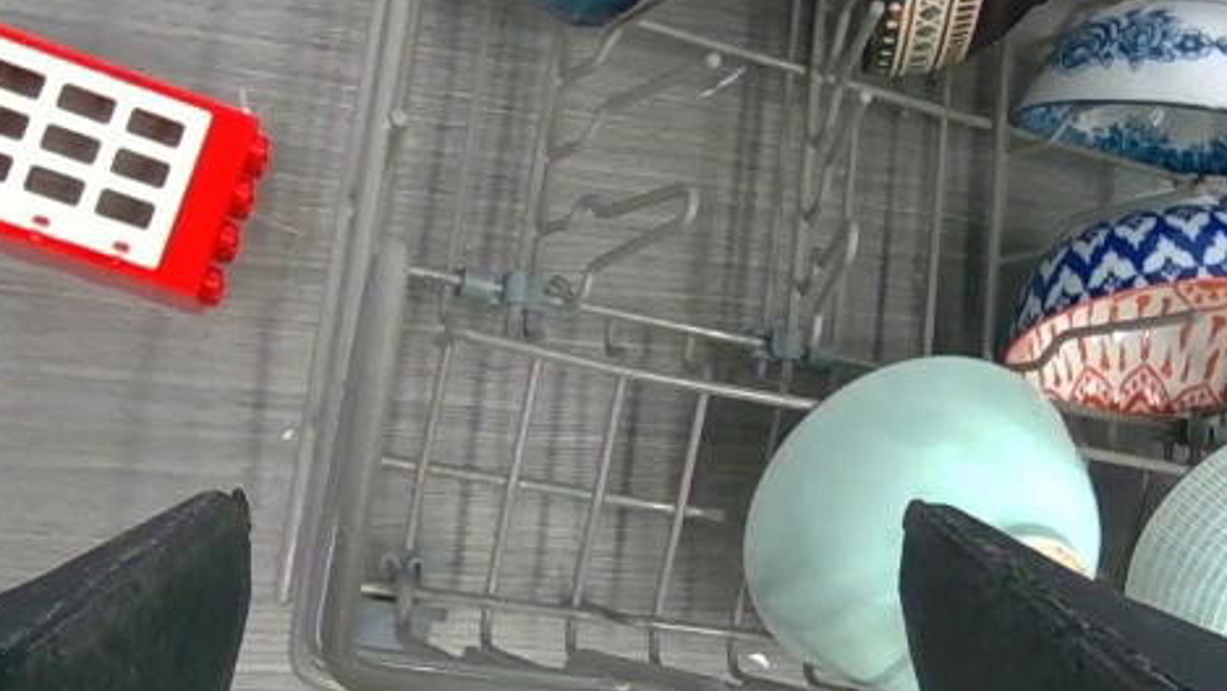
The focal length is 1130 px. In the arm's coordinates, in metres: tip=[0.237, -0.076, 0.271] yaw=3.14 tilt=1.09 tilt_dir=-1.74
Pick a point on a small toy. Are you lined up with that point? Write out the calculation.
Small toy: at (71, 163)
Where the gripper would land if it went straight down: (355, 570)
Offset right in the picture ≈ -0.096 m
Offset up in the picture ≈ 0.124 m
Picture right, in the arm's axes = (cos(yaw), sin(yaw)) = (cos(3.14), sin(3.14)) = (-1.000, 0.002)
Picture up, in the arm's axes = (-sin(yaw), cos(yaw)) = (-0.002, -1.000)
Move = offset right × picture right + offset up × picture up = -0.096 × (-1.000, 0.002) + 0.124 × (-0.002, -1.000) = (0.096, -0.124) m
Goal = tip + move = (0.237, -0.076) + (0.096, -0.124) = (0.333, -0.200) m
Distance to move = √(0.096² + (-0.124)²) = 0.157 m
Lined up (within 0.02 m)? 0.157 ≥ 0.02, so no
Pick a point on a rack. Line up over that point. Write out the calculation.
Rack: at (511, 294)
Where the gripper would land if it went straight down: (355, 570)
Offset right in the picture ≈ 0.040 m
Offset up in the picture ≈ 0.087 m
Picture right, in the arm's axes = (cos(yaw), sin(yaw)) = (cos(3.14), sin(3.14)) = (-1.000, 0.002)
Picture up, in the arm's axes = (-sin(yaw), cos(yaw)) = (-0.002, -1.000)
Move = offset right × picture right + offset up × picture up = 0.040 × (-1.000, 0.002) + 0.087 × (-0.002, -1.000) = (-0.040, -0.087) m
Goal = tip + move = (0.237, -0.076) + (-0.040, -0.087) = (0.197, -0.163) m
Distance to move = √((-0.040)² + (-0.087)²) = 0.096 m
Lined up already (within 0.02 m)? 0.096 ≥ 0.02, so no
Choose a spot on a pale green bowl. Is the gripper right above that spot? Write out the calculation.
Pale green bowl: at (940, 430)
Where the gripper would land if it went straight down: (355, 570)
Offset right in the picture ≈ 0.156 m
Offset up in the picture ≈ 0.039 m
Picture right, in the arm's axes = (cos(yaw), sin(yaw)) = (cos(3.14), sin(3.14)) = (-1.000, 0.002)
Picture up, in the arm's axes = (-sin(yaw), cos(yaw)) = (-0.002, -1.000)
Move = offset right × picture right + offset up × picture up = 0.156 × (-1.000, 0.002) + 0.039 × (-0.002, -1.000) = (-0.156, -0.039) m
Goal = tip + move = (0.237, -0.076) + (-0.156, -0.039) = (0.081, -0.115) m
Distance to move = √((-0.156)² + (-0.039)²) = 0.161 m
Lined up (within 0.02 m)? 0.161 ≥ 0.02, so no
